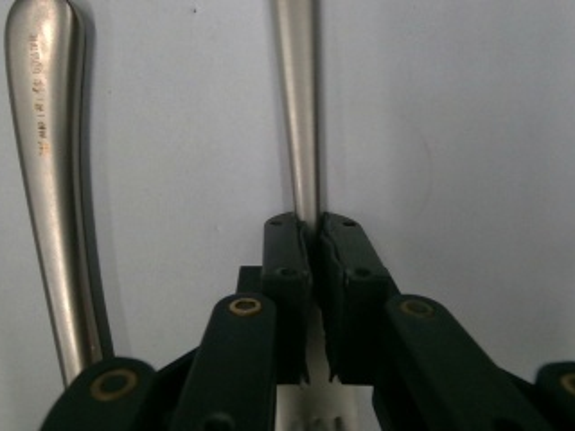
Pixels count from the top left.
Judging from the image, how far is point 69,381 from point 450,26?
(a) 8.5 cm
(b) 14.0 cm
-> (b) 14.0 cm
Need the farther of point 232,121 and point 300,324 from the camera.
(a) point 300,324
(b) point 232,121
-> (b) point 232,121
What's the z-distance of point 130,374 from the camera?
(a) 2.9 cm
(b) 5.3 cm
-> (b) 5.3 cm
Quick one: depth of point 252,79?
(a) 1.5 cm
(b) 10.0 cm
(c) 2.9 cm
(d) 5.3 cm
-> (b) 10.0 cm
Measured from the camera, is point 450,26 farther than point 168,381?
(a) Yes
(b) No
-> (a) Yes
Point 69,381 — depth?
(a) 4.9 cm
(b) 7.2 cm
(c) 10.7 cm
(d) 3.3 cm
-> (c) 10.7 cm
